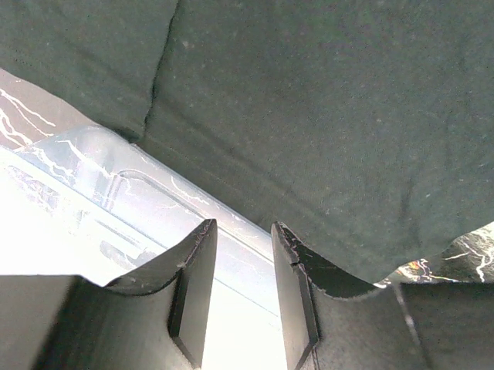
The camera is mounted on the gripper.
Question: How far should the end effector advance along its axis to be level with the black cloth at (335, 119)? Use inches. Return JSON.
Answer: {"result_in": 2.7}

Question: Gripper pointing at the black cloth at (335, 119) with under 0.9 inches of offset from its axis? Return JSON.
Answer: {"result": false}

